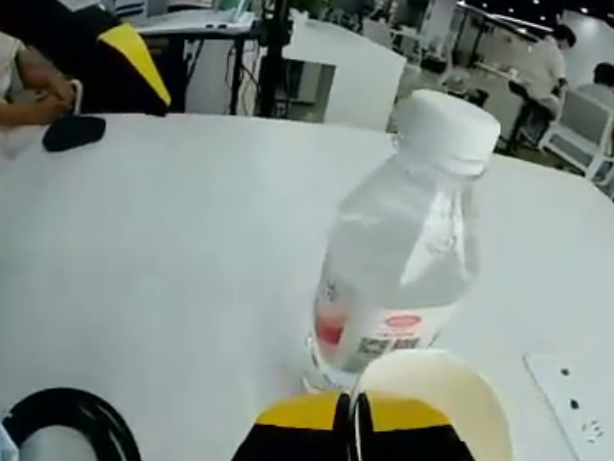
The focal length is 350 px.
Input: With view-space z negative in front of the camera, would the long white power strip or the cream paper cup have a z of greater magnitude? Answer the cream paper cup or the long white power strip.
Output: the long white power strip
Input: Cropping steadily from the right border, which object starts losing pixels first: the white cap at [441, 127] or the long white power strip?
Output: the long white power strip
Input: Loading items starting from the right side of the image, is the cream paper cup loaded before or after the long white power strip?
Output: after
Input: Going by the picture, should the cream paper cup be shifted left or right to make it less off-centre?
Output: left
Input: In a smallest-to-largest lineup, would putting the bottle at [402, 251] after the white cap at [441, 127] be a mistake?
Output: no
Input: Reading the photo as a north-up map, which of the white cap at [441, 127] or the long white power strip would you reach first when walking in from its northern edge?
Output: the white cap
